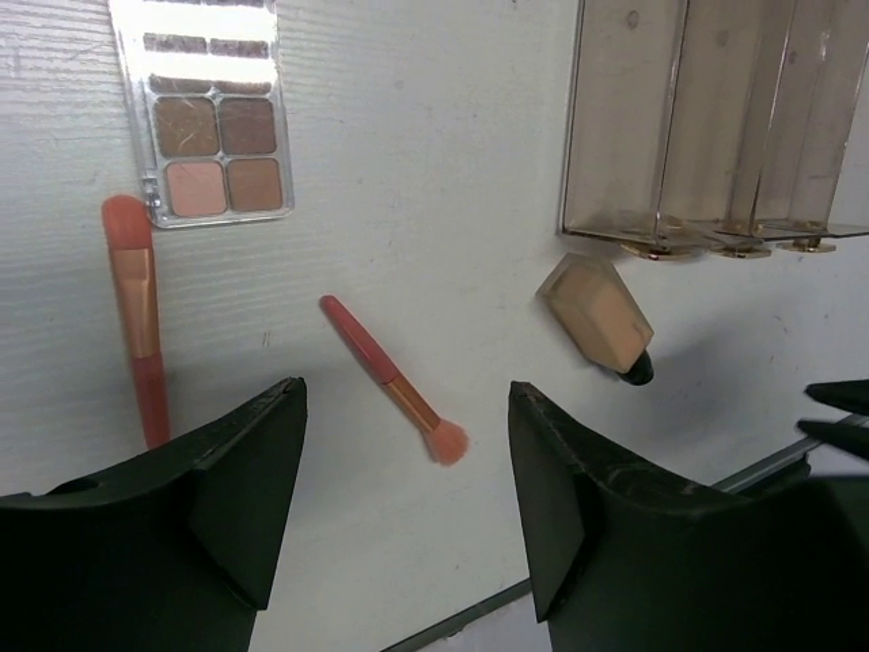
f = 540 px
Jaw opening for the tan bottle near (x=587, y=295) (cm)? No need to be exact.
4 centimeters

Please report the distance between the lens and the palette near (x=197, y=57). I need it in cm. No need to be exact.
18 centimeters

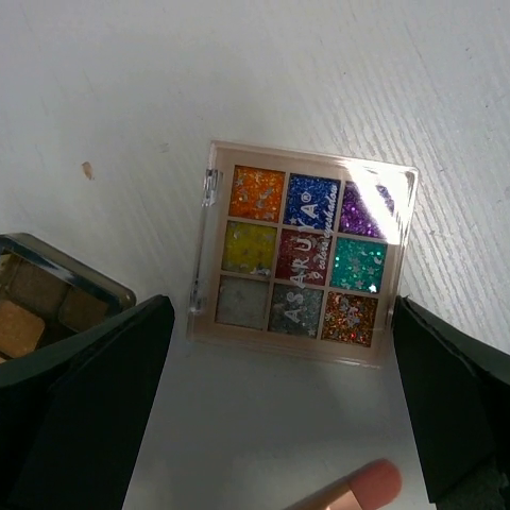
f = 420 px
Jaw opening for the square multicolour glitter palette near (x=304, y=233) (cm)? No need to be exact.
7 centimeters

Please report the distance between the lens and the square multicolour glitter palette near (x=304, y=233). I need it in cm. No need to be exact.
15 centimeters

